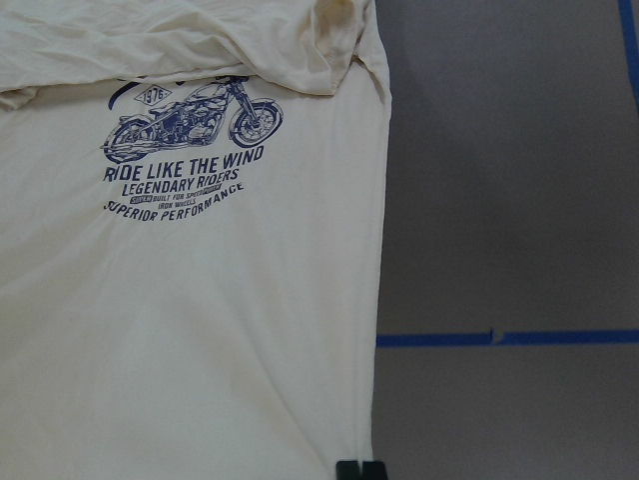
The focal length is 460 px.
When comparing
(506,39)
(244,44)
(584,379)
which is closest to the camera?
(584,379)

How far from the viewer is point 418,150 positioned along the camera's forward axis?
39.0cm

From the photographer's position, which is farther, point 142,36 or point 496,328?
point 142,36

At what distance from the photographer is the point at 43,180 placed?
0.40m

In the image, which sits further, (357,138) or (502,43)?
(502,43)

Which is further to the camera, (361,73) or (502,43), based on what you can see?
(502,43)

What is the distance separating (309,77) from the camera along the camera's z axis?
1.194 ft

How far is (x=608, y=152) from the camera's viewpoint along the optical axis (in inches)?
14.29

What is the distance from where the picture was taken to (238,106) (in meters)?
0.38

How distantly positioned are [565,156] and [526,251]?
0.08 metres

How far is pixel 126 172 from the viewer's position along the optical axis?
392 millimetres

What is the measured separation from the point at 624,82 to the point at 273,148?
0.29 meters

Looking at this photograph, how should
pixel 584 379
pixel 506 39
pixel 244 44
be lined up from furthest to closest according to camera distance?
1. pixel 506 39
2. pixel 244 44
3. pixel 584 379

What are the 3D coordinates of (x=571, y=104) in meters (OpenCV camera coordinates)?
(0.206, -0.110, 0.379)

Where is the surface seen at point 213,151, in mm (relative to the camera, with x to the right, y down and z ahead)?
(-88, -71, 377)

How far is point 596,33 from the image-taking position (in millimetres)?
388

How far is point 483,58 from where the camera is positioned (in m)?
0.40

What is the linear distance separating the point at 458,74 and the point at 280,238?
0.729ft

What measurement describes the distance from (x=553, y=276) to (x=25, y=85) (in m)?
0.49

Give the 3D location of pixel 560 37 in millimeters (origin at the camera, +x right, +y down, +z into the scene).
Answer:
(205, -172, 394)

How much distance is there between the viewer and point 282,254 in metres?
0.32

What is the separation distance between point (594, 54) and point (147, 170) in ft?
1.27

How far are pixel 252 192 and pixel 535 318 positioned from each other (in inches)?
9.37
